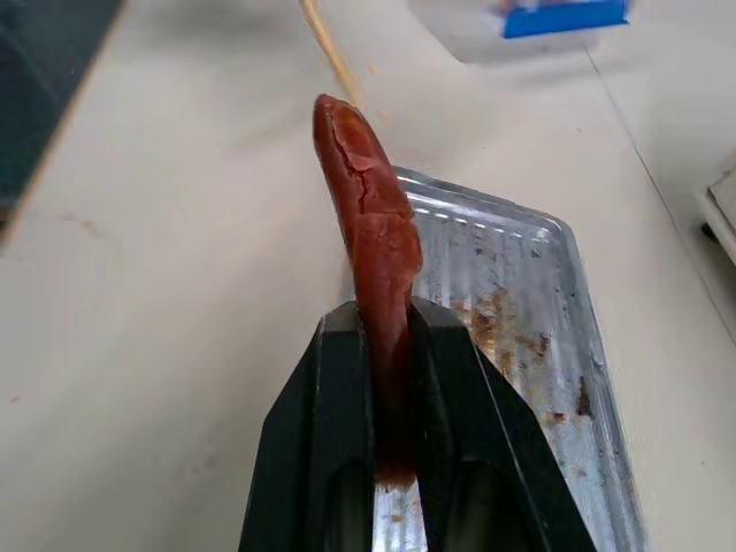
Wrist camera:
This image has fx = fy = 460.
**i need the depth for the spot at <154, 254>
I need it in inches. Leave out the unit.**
8.5

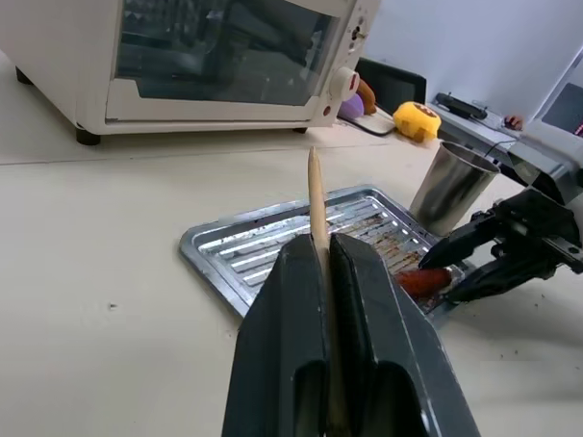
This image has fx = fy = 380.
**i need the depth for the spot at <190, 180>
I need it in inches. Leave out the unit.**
12.4

